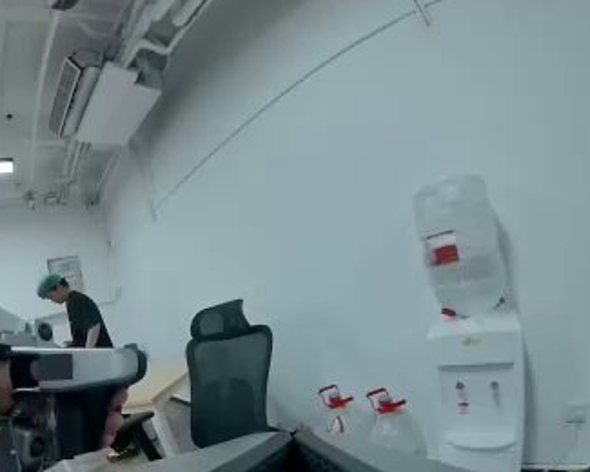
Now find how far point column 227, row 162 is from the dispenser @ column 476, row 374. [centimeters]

182 centimetres

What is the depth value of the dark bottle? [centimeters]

dark bottle not found

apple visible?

nope

